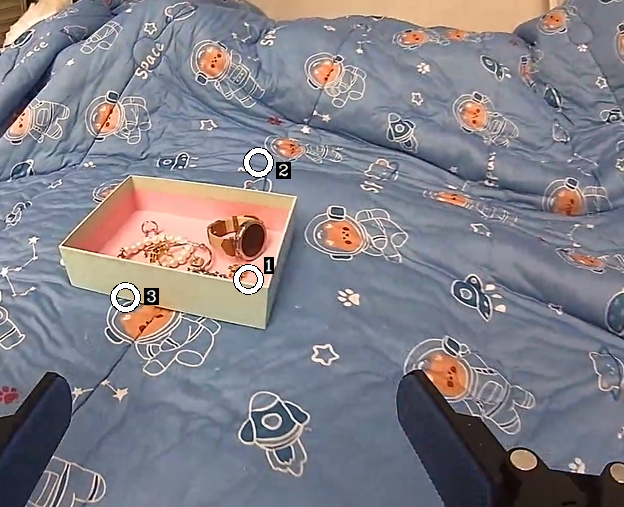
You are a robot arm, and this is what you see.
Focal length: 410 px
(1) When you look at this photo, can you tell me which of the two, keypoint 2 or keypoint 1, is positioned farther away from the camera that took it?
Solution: keypoint 2
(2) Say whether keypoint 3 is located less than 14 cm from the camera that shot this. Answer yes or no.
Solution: no
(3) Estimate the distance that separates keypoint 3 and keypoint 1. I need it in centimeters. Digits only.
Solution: 12
